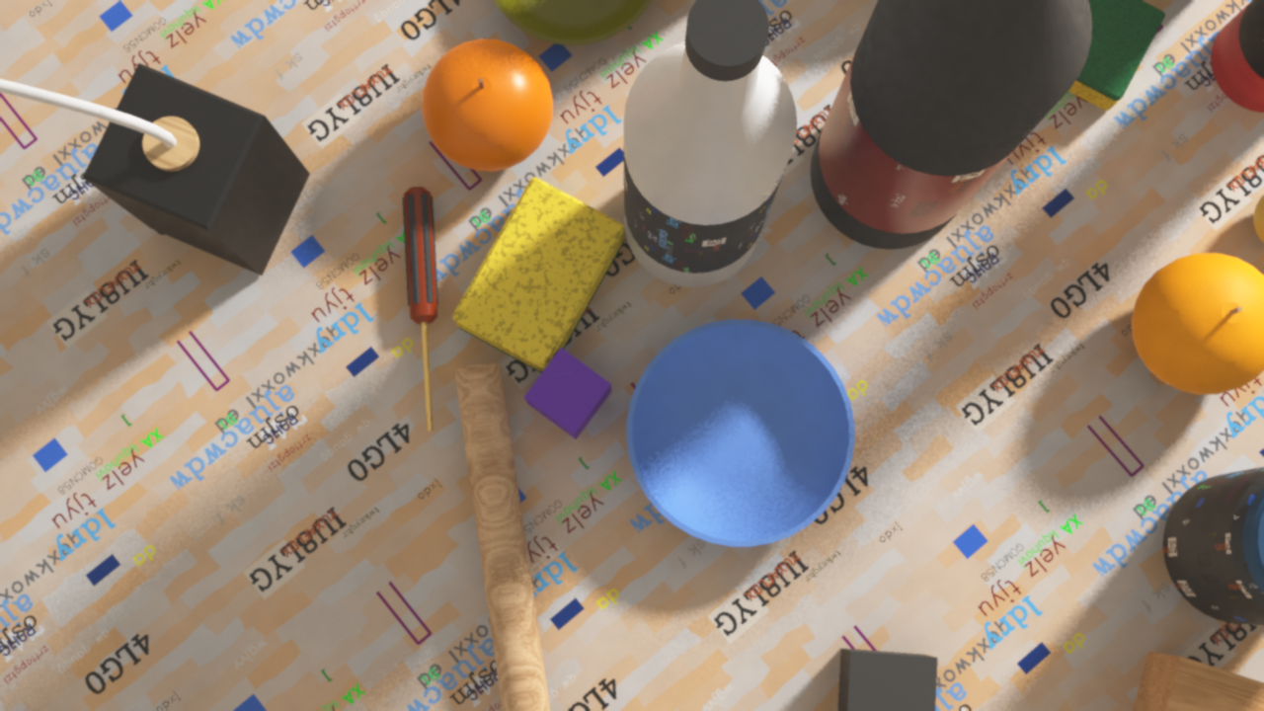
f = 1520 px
Between the bowl @ (741,433) and the bottle @ (706,146), the more distant from the lens is the bowl.
Along the camera's viewing axis, the block @ (568,393) is 80 centimetres out.
From where the picture was taken, the sponge @ (539,275) is about 81 centimetres away.
The photo places point (35,123) at a depth of 86 centimetres.
Point (305,369) appears at a camera distance of 84 centimetres.
The camera sees point (398,331) at a depth of 84 centimetres.
Point (1239,516) has a depth from the camera of 73 centimetres.
